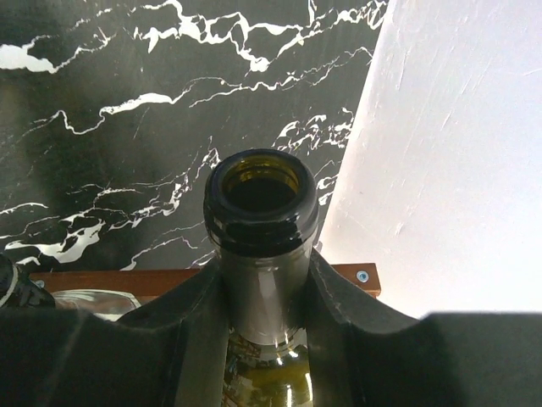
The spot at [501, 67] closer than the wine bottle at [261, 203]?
no
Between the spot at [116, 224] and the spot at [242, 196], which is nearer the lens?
the spot at [242, 196]
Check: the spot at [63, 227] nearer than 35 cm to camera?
yes
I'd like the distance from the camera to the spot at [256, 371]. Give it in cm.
13.3 cm
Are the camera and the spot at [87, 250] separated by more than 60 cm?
no
